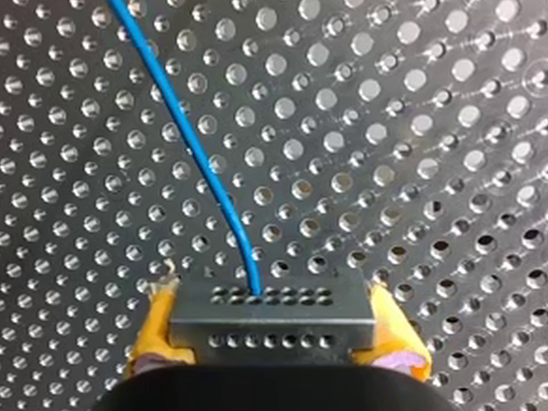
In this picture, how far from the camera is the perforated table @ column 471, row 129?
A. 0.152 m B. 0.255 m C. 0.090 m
B. 0.255 m
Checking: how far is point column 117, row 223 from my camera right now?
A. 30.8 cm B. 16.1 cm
A. 30.8 cm
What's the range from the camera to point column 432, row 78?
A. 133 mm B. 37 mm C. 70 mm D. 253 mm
D. 253 mm
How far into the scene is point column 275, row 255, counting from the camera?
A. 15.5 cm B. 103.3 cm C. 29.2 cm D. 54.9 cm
C. 29.2 cm
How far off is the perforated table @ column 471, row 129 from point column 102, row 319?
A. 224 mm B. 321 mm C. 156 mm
A. 224 mm
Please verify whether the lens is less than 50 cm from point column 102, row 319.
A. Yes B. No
A. Yes
